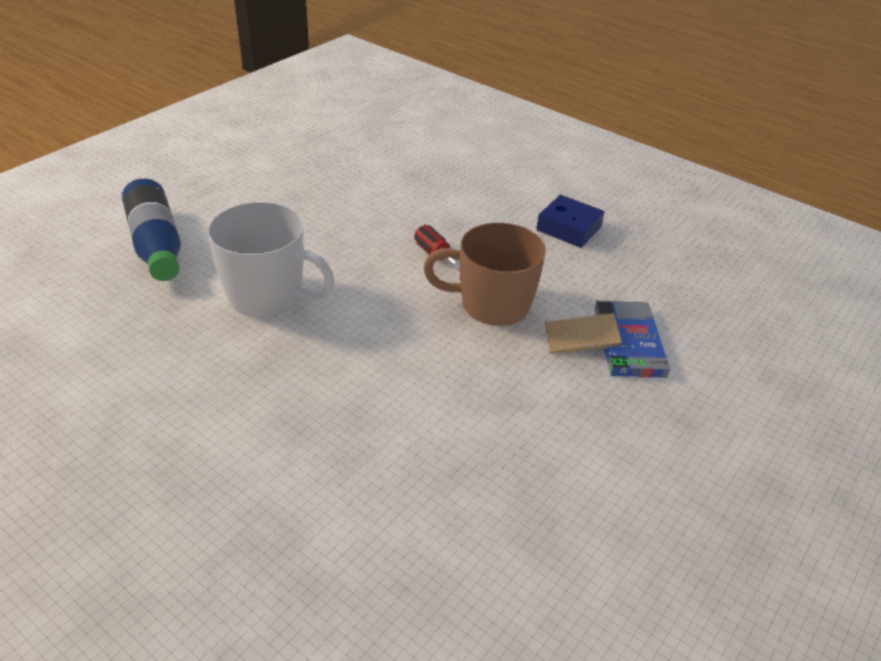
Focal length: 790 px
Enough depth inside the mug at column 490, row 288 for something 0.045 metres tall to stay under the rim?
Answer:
Yes.
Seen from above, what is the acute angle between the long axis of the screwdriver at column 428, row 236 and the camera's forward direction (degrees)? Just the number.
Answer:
37
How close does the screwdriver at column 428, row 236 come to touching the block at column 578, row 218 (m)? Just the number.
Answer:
0.120
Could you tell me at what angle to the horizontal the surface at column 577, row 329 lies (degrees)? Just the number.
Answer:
12
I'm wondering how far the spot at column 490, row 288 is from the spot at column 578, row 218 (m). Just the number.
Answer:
0.212
